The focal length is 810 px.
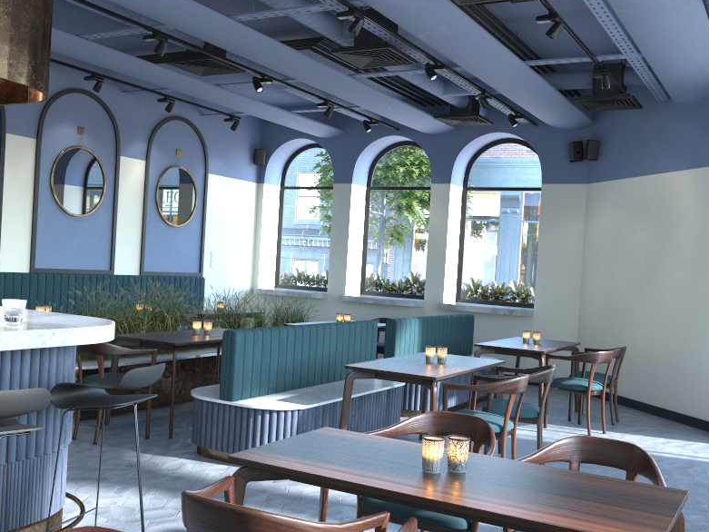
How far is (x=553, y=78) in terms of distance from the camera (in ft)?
30.0

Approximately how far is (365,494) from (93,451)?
11.8 feet

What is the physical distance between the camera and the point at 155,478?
5162mm

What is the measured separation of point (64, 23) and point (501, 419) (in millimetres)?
6452

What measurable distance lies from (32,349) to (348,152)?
8.88 m

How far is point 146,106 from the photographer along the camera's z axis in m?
10.7

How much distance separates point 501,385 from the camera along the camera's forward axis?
17.2ft

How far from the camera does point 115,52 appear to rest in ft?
26.5

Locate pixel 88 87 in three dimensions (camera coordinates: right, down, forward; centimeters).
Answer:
(-325, -218, 979)

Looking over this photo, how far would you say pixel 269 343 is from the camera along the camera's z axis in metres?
5.96

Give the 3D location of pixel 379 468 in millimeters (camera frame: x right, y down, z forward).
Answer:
(88, 708, 2800)

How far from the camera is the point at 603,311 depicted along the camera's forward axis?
9994 millimetres

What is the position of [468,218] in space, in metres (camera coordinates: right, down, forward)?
(1.67, -0.69, 11.79)

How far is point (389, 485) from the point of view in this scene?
260cm

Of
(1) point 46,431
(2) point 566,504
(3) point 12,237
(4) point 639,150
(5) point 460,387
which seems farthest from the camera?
(4) point 639,150

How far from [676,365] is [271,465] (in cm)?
698

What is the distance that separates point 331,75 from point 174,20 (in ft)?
7.28

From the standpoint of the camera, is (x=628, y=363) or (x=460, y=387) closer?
(x=460, y=387)

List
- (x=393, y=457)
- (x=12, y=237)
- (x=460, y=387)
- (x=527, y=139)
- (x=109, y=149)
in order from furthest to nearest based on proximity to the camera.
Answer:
(x=527, y=139)
(x=109, y=149)
(x=12, y=237)
(x=460, y=387)
(x=393, y=457)

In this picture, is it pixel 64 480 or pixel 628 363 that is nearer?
pixel 64 480

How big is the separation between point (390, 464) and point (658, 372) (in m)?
6.87

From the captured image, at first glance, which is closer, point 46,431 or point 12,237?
point 46,431

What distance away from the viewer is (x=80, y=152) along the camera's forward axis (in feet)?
31.8
